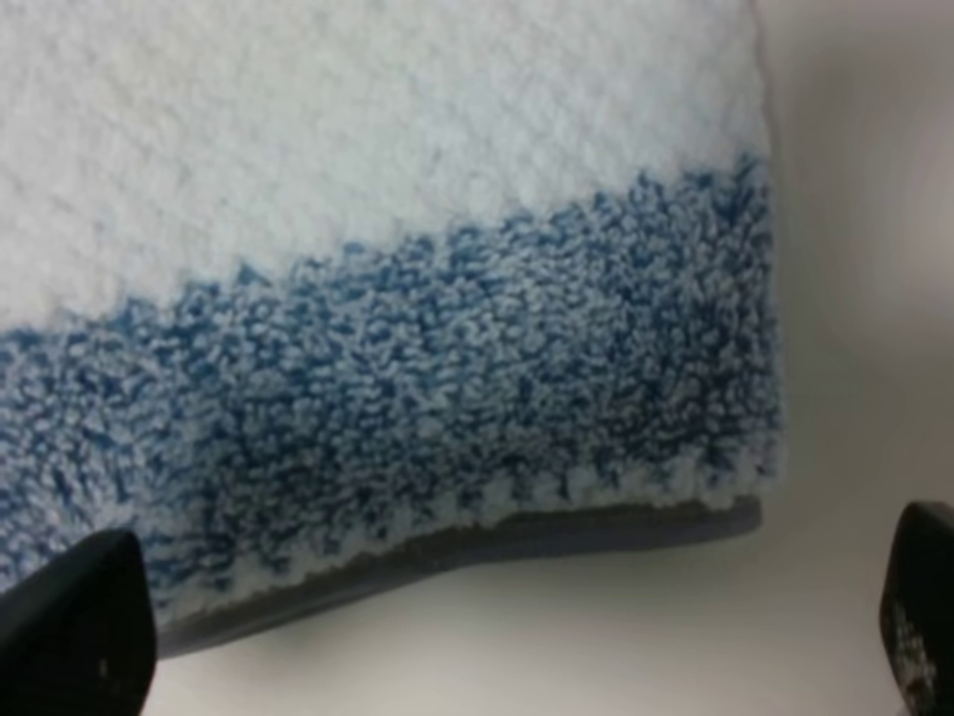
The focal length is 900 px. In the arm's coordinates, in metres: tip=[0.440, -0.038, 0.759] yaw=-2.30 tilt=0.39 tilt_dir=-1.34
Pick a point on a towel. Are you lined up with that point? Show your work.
Towel: at (385, 290)
Going straight down, the gripper lands at: (460, 523)
Offset right in the image ≈ -0.013 m
Offset up in the image ≈ 0.040 m
Image right, in the arm's axes = (cos(yaw), sin(yaw)) = (cos(-2.30), sin(-2.30)) = (-0.666, -0.746)
Image up, in the arm's axes = (-sin(yaw), cos(yaw)) = (0.746, -0.666)
Move = offset right · image right + offset up · image up = -0.013 · (-0.666, -0.746) + 0.040 · (0.746, -0.666) = (0.038, -0.017) m
Target = tip + move = (0.440, -0.038) + (0.038, -0.017) = (0.478, -0.055) m
Length of the move = √(0.038² + (-0.017)²) = 0.042 m
Lined up (within 0.02 m)? 0.042 ≥ 0.02, so no
